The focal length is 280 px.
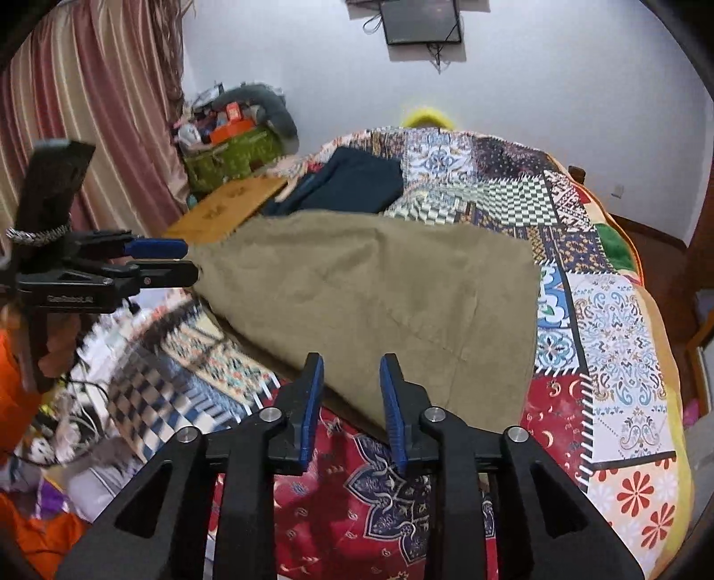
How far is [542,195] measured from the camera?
460mm

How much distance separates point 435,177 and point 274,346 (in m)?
0.63

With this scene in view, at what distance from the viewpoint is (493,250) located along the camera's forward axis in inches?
12.72

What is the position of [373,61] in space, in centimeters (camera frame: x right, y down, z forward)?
(13.7, -129.6, 111.0)

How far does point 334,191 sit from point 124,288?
50.2 centimetres

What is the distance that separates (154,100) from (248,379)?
2137mm

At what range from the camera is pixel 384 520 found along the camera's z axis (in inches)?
4.40

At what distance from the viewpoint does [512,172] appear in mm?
542

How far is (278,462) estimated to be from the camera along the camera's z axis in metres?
0.07

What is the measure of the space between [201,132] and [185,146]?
14.2 cm

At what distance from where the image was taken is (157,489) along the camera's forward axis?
0.150ft

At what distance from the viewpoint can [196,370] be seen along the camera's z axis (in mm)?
190

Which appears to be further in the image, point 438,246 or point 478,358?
point 438,246

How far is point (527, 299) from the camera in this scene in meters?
0.26

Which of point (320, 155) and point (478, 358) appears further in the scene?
point (320, 155)

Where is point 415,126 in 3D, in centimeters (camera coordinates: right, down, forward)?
(37.6, -96.2, 132.0)

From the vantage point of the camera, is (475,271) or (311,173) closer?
(475,271)

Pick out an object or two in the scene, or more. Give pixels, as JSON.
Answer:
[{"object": "quilt", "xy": [603, 312]}]
